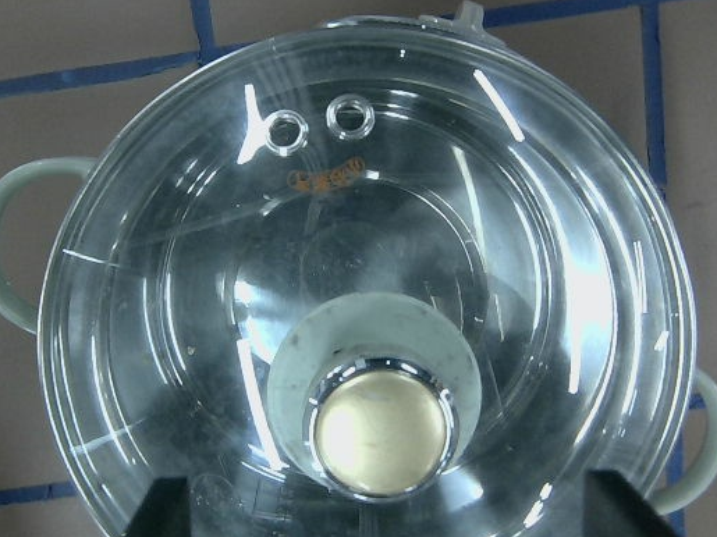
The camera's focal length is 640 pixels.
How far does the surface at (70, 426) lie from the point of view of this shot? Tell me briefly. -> Estimated at 24.0cm.
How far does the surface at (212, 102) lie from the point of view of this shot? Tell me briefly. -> Estimated at 22.6cm.
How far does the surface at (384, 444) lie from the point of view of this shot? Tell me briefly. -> Estimated at 18.3cm.
